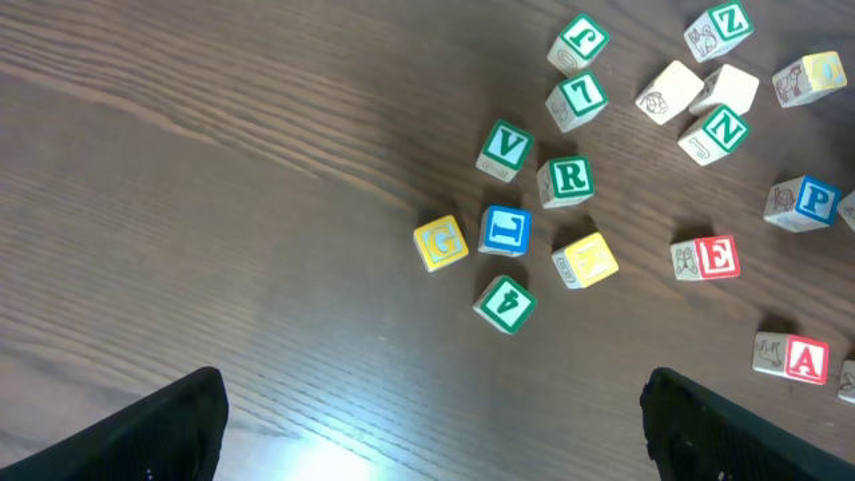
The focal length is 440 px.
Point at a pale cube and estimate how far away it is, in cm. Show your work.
Position in the image: (663, 100)
Edge pixels: (655, 79), (684, 108)
Span in pixels = √((684 - 655)² + (108 - 79)²) = 41 px
Physical span ≈ 3.2 cm
Distance = focal length × physical span / span in pixels = 440 × 3.2 / 41 = 34.3 cm
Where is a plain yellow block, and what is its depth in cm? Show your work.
Position in the image: (437, 238)
Edge pixels: (431, 222), (449, 264)
Span in pixels = √((449 - 431)² + (264 - 222)²) = 46 px
Physical span ≈ 3.2 cm
Distance = focal length × physical span / span in pixels = 440 × 3.2 / 46 = 30.6 cm
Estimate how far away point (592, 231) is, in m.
0.340
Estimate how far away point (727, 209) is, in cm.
34.8
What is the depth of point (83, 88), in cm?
33.8
